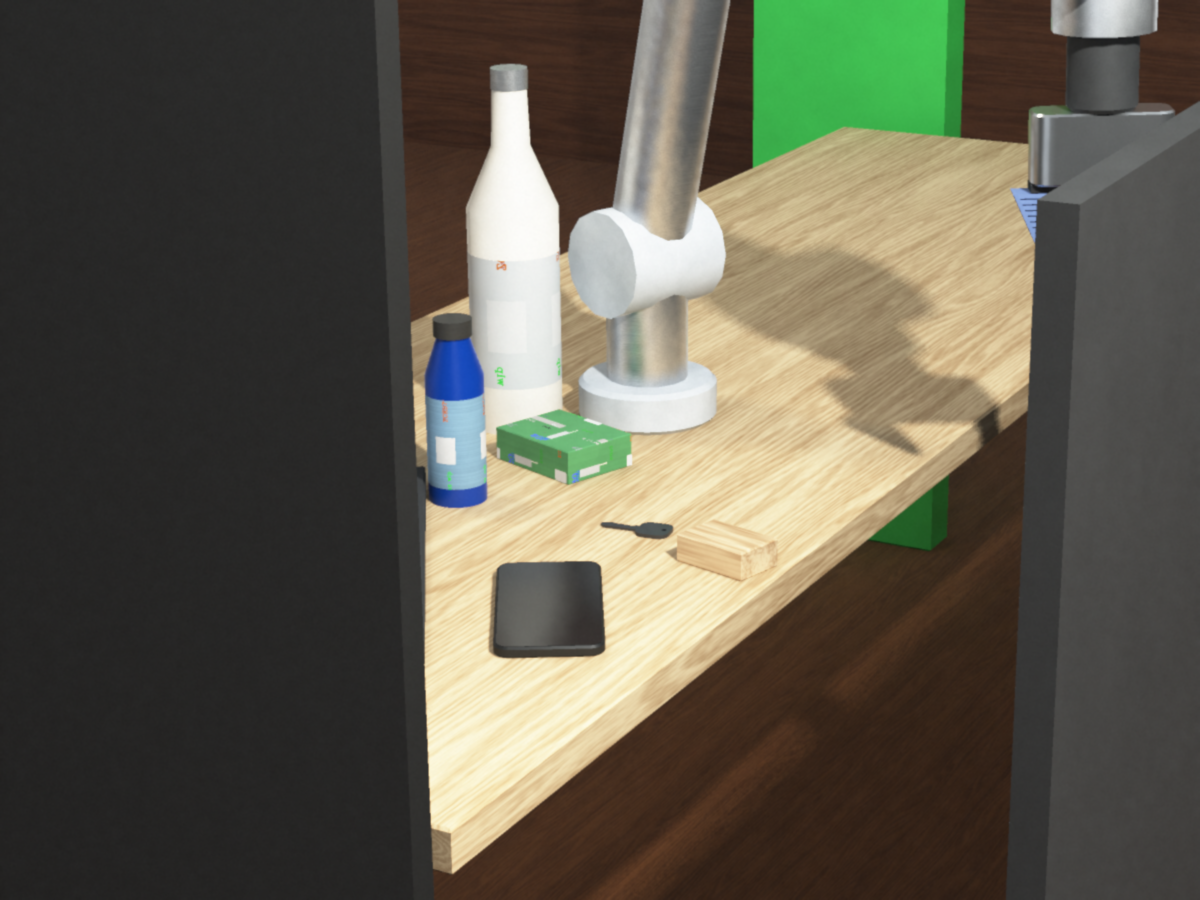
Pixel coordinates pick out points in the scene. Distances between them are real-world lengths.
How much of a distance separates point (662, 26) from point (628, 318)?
0.251 meters

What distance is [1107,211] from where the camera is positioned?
1.130 meters

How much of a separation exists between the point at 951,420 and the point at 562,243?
3083mm

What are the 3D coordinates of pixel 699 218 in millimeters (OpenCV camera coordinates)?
(82, -192, 2042)

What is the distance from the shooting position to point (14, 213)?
4.422 ft

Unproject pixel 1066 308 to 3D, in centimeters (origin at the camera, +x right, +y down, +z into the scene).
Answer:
(21.0, -6.4, 111.1)

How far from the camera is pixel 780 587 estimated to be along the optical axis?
175.9 centimetres

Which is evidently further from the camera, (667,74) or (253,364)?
(667,74)

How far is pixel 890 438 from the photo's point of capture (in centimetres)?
203.3

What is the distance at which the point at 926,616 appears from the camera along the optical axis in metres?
3.217

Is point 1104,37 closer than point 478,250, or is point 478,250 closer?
point 1104,37

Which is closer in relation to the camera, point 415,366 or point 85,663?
point 85,663

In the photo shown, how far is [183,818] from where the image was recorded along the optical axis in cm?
142.1

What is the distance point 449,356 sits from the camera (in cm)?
185.9

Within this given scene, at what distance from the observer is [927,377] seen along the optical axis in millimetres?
2190

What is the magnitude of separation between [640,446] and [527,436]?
10.8 cm

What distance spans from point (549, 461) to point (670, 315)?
183mm
